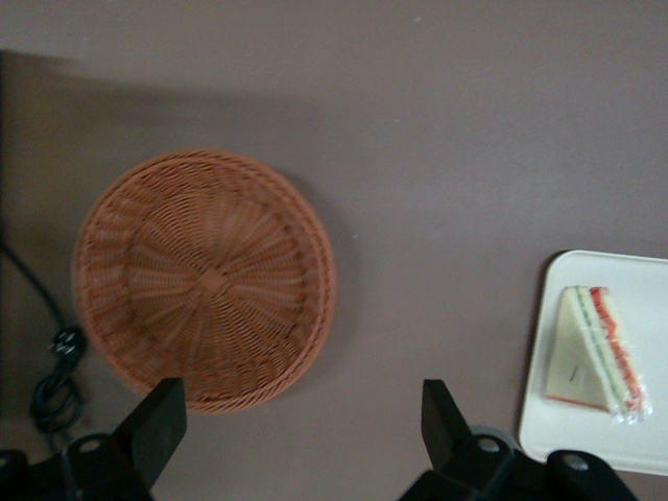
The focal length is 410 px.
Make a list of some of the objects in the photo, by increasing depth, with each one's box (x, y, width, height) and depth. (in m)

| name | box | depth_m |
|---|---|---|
| wrapped sandwich | [546, 286, 105, 137] | 0.420 |
| white tray | [520, 250, 148, 225] | 0.479 |
| brown wicker basket | [73, 150, 262, 263] | 0.479 |

